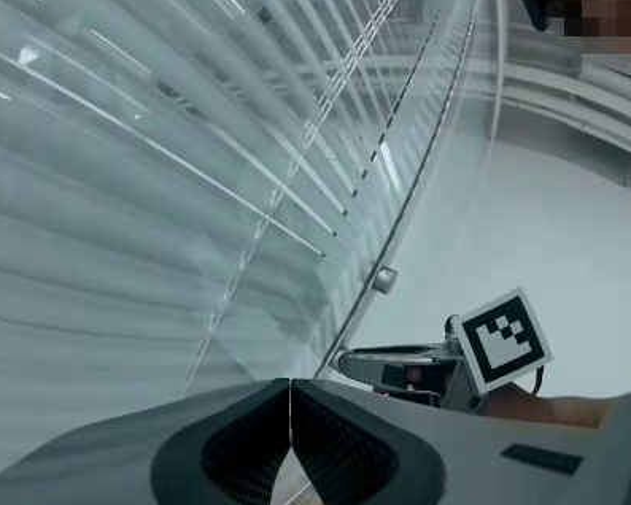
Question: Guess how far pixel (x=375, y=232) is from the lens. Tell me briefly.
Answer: The z-distance from the camera to pixel (x=375, y=232) is 0.29m.

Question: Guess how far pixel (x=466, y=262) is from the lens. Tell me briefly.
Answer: The z-distance from the camera to pixel (x=466, y=262) is 1.37m.

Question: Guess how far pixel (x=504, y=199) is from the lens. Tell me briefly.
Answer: The z-distance from the camera to pixel (x=504, y=199) is 1.46m.

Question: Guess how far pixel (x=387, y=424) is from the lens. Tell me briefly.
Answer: The z-distance from the camera to pixel (x=387, y=424) is 0.06m.

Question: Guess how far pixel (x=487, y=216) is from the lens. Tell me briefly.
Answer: The z-distance from the camera to pixel (x=487, y=216) is 1.43m.

